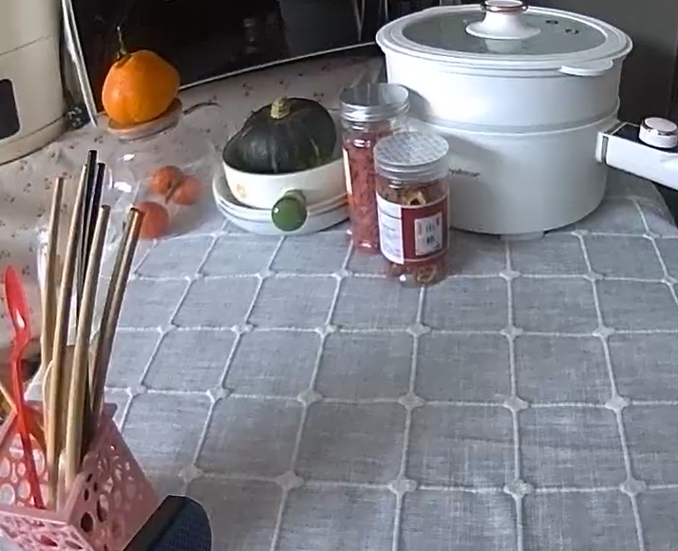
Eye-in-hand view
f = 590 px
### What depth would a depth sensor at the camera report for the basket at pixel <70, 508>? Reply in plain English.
The camera is separated from the basket at pixel <70, 508> by 24.2 centimeters.

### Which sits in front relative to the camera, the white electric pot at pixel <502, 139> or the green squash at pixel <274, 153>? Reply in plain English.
Between the green squash at pixel <274, 153> and the white electric pot at pixel <502, 139>, the nearer to the camera turns out to be the white electric pot.

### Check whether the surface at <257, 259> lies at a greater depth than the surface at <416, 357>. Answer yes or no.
Yes

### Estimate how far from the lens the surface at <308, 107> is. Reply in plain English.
The z-distance from the camera to the surface at <308, 107> is 56.8 centimeters.

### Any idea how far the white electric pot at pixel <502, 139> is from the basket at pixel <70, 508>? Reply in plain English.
The Euclidean distance from the white electric pot at pixel <502, 139> to the basket at pixel <70, 508> measures 39.9 centimeters.

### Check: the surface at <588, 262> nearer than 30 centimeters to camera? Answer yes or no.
No

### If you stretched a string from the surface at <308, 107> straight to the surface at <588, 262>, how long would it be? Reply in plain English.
The surface at <308, 107> and the surface at <588, 262> are 30.7 centimeters apart.

